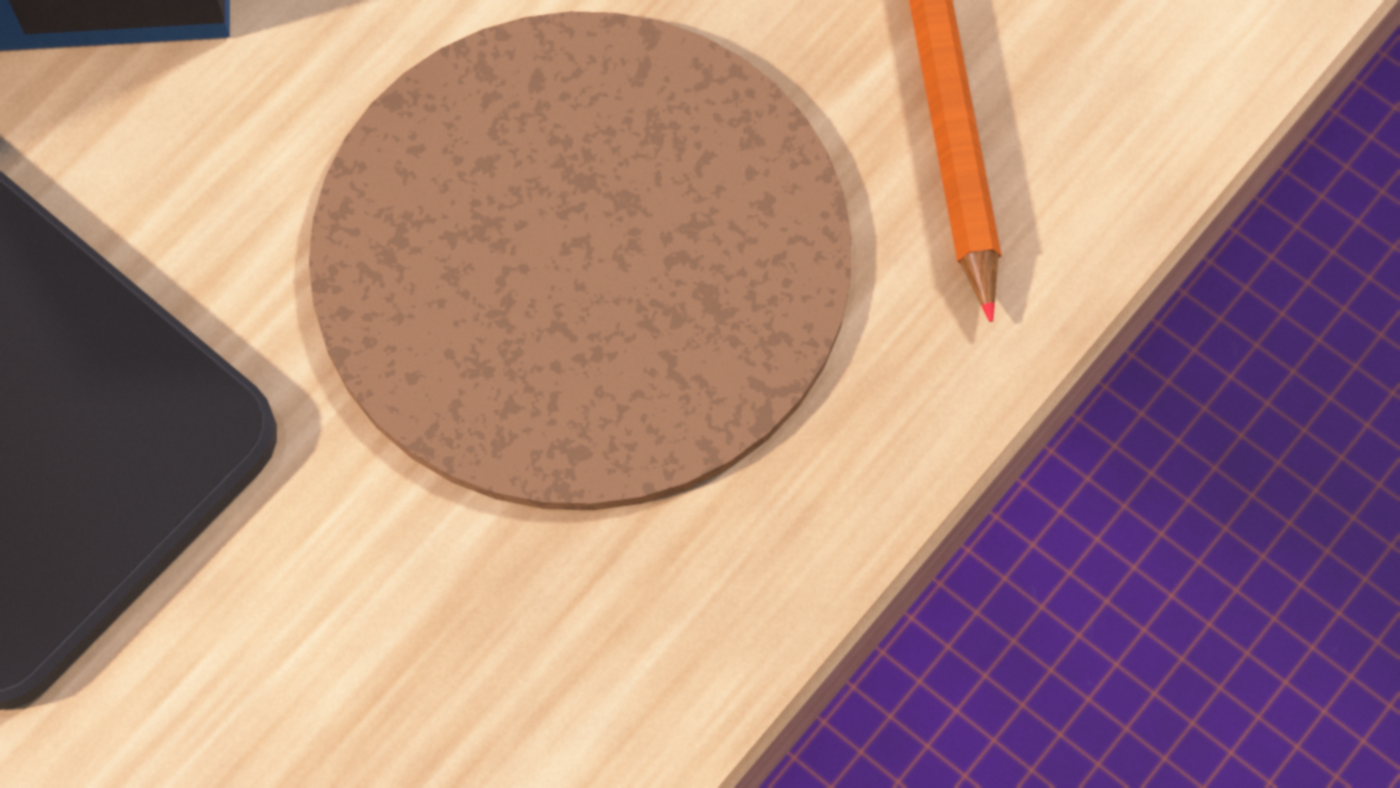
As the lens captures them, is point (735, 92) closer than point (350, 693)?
No

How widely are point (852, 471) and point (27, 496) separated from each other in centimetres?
15.3

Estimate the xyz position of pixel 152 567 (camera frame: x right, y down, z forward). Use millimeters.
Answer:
(-100, 32, 473)

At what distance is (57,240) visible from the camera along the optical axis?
1.627ft

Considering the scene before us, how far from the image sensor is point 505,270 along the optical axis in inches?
19.63

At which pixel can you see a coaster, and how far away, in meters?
(580, 260), 0.499 meters

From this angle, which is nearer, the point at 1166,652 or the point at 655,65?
the point at 655,65

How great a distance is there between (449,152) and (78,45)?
0.262 feet

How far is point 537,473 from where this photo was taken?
48.3cm

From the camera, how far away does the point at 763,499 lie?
1.593ft

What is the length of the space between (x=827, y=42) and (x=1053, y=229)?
0.060 m

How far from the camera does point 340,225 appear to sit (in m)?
0.502

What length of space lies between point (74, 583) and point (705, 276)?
5.15 inches

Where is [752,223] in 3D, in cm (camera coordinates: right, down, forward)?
(1.0, -3.3, 50.2)

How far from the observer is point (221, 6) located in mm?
512

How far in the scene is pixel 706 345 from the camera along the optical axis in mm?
493

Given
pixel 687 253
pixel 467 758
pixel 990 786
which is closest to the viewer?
pixel 467 758

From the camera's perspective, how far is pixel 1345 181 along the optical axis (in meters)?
1.455
